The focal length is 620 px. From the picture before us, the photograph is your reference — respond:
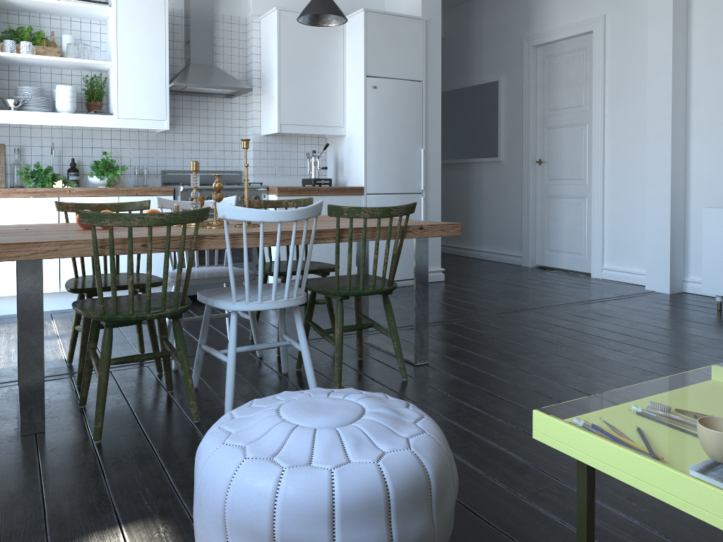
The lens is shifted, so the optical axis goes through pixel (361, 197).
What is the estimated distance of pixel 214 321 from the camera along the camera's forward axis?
13.5 feet

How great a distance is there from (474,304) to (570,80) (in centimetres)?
282

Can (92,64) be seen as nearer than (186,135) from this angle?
Yes

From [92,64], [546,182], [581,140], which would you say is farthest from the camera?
[546,182]

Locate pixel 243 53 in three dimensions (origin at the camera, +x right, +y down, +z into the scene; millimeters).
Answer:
(-1059, -1286, 5565)

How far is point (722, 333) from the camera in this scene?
3760mm

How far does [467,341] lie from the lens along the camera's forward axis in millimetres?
3590

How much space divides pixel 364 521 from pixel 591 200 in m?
5.35

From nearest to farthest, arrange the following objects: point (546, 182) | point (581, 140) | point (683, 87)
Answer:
point (683, 87), point (581, 140), point (546, 182)

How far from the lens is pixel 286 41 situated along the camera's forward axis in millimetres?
5204

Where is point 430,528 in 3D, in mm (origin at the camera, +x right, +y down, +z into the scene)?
(142, 684, 1281)

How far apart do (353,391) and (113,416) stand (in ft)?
4.19

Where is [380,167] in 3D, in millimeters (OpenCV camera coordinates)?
(165, -250, 5297)

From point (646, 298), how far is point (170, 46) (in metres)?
4.39

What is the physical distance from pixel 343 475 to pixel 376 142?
4.18 metres

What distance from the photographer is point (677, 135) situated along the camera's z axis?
5064 millimetres

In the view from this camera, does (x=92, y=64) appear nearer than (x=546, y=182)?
Yes

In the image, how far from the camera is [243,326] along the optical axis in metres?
3.96

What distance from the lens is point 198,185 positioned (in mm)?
2916

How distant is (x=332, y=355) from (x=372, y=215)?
99 cm

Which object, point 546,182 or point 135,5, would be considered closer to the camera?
point 135,5

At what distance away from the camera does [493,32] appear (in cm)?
713

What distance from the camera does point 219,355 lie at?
2.56 m
